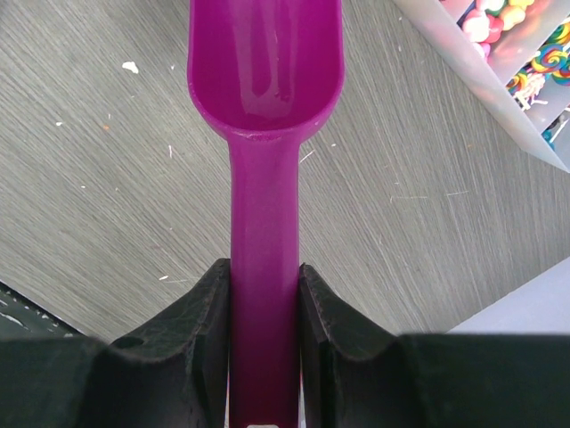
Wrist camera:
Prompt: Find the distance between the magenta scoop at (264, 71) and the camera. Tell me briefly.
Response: 5.2 inches from the camera.

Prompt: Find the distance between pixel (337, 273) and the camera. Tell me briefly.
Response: 16.7 inches from the camera.

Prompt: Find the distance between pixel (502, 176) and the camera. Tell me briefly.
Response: 16.8 inches from the camera.

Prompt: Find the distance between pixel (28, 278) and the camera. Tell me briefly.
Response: 12.2 inches from the camera.

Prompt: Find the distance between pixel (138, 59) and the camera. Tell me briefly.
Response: 10.0 inches from the camera.

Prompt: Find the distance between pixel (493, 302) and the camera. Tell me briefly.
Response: 22.1 inches from the camera.

